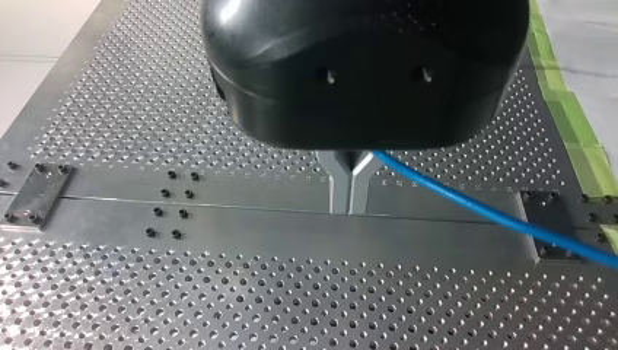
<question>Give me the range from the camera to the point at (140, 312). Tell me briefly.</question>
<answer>About 46.4 centimetres.</answer>
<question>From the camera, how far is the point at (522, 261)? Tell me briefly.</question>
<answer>Somewhere near 50.4 centimetres.</answer>
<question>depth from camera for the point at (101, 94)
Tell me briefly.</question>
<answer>68.1 centimetres, roughly.</answer>
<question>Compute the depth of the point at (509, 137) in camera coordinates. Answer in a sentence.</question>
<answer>I'd estimate 63.1 centimetres.</answer>
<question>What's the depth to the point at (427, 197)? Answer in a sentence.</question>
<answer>It's about 56.1 centimetres away.</answer>
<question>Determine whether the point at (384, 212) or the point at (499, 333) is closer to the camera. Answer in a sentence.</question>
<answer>That's the point at (499, 333).</answer>
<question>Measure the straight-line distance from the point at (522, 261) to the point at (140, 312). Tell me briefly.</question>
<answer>About 42.1 centimetres, straight-line.</answer>
